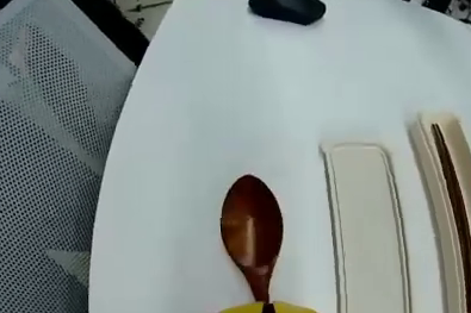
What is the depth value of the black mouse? about 0.247 metres
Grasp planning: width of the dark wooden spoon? about 0.039 metres
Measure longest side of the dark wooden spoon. about 0.076 metres
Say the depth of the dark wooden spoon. about 0.161 metres
